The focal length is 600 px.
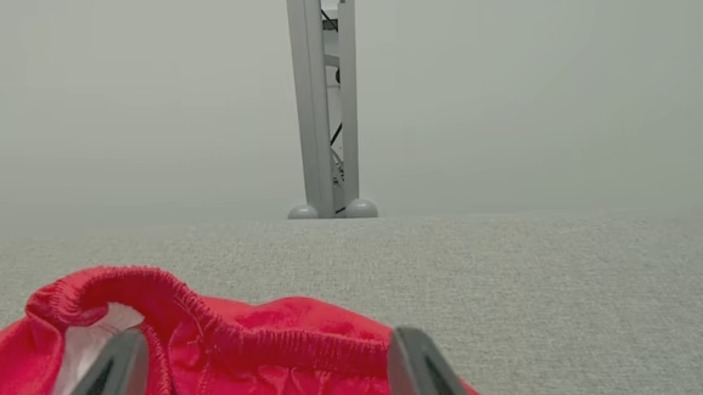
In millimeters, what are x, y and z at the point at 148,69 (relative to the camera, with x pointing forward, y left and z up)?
(687, 232, 147)

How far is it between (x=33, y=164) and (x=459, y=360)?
2.123 feet

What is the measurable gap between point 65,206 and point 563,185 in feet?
2.04

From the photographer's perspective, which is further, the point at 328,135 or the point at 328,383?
the point at 328,135

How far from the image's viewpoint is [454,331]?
1.037 feet

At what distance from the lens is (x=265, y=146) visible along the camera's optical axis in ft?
2.39

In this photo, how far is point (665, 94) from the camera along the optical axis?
0.70m

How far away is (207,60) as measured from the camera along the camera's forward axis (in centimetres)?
68.4

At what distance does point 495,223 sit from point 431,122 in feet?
0.97

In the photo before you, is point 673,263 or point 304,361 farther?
point 673,263

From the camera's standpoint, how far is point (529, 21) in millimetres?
675

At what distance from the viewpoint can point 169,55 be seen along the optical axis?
2.234 feet

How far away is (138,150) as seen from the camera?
2.383 feet

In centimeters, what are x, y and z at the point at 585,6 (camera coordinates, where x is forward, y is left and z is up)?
(66.8, -22.8, 18.6)

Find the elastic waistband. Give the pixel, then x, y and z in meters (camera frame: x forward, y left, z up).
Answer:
(260, 340), at (0.231, 0.036, -0.057)

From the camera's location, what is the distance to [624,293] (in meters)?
0.35

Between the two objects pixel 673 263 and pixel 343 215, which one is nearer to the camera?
pixel 673 263

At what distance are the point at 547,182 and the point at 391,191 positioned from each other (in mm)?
179
